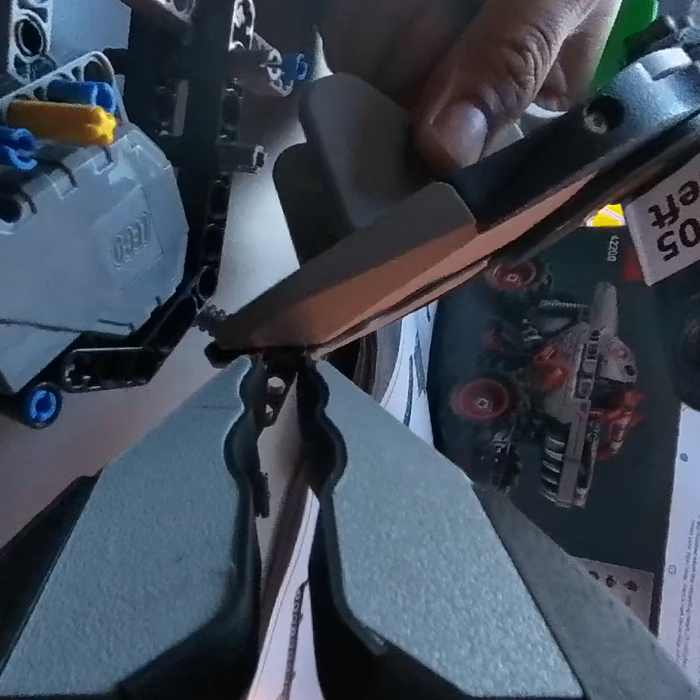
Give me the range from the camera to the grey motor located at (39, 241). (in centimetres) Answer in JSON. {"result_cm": 8.2}
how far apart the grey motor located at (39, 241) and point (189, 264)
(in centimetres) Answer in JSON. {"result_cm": 4.1}
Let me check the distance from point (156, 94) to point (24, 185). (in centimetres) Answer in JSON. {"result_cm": 4.8}
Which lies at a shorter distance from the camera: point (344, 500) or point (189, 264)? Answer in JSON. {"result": "point (344, 500)"}
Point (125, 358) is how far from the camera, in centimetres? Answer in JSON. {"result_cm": 11.0}
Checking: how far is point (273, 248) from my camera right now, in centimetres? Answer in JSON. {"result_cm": 20.5}
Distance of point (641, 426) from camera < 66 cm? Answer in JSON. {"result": true}
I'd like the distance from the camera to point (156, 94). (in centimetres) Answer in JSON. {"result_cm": 12.1}
